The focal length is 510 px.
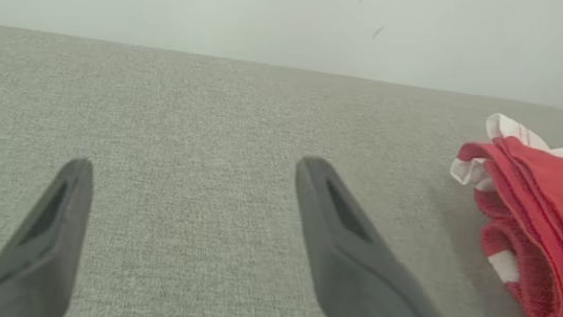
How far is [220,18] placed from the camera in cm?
59.8

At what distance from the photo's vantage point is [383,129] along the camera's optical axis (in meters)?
0.384

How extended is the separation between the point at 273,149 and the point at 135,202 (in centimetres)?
10.3

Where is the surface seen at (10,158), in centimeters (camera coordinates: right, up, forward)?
(-14.2, 0.0, 24.6)

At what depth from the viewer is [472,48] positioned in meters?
0.680

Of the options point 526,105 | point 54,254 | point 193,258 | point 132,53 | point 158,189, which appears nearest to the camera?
point 54,254

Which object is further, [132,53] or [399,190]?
[132,53]

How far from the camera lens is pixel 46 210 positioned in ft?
0.282

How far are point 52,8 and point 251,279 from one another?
0.468 meters

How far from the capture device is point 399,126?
1.296 feet

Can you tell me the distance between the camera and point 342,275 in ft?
0.275

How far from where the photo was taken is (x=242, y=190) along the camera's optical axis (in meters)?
0.274

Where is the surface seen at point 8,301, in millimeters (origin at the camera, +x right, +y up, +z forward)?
(-39, -21, 67)

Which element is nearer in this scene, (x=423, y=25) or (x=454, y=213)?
(x=454, y=213)

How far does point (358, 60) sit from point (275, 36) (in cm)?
11.2

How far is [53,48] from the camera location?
378 mm

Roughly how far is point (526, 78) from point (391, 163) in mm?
465

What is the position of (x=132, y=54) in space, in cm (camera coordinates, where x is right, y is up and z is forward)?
(-12.3, 8.6, 40.4)

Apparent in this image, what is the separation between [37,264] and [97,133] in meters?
0.224

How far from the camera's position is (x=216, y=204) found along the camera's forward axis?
0.848 ft

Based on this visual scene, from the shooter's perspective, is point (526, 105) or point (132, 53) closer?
point (132, 53)

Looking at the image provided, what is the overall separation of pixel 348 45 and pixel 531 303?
45.1 cm

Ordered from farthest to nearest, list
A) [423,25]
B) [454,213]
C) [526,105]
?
[423,25], [526,105], [454,213]
